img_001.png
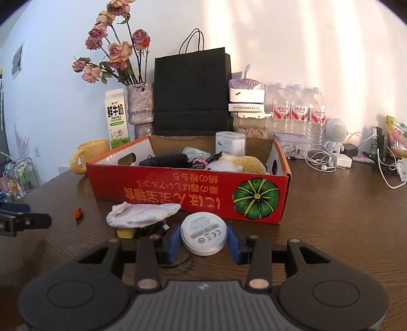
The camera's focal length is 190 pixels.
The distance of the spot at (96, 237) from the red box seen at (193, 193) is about 15.2 cm.
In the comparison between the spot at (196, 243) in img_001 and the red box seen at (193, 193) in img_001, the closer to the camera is the spot at (196, 243) in img_001.
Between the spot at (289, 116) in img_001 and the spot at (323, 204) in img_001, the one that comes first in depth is the spot at (323, 204) in img_001.
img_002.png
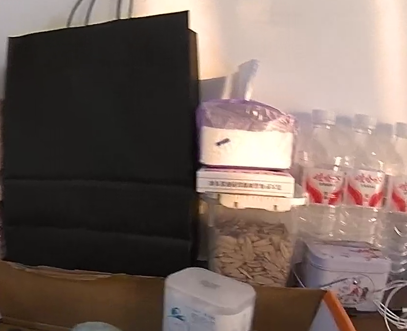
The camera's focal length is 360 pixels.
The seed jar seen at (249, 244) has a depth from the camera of 41.1 cm.
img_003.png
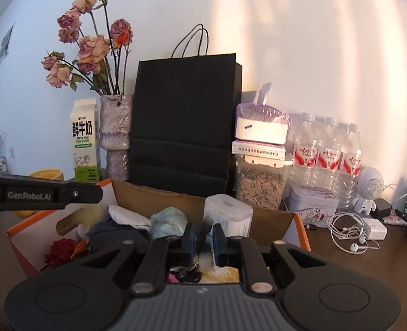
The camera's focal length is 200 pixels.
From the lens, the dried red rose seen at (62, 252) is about 19.4 cm away.
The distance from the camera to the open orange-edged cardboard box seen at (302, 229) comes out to 22.3 cm.
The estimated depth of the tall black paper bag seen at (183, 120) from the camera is 43.8 cm.
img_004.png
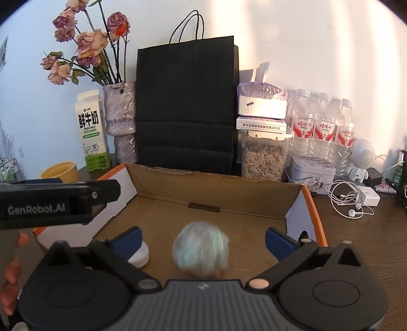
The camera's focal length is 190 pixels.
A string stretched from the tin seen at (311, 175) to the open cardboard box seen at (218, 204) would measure 22.4 cm.
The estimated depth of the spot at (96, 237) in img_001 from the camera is 22.5 cm.
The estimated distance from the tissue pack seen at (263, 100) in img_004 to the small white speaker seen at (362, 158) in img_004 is 32.8 cm.
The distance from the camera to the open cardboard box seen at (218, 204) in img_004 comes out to 33.4 cm.
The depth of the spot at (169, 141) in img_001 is 48.1 cm.
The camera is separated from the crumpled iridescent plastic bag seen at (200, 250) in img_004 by 20.0 cm.
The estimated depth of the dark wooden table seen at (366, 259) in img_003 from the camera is 24.7 cm.
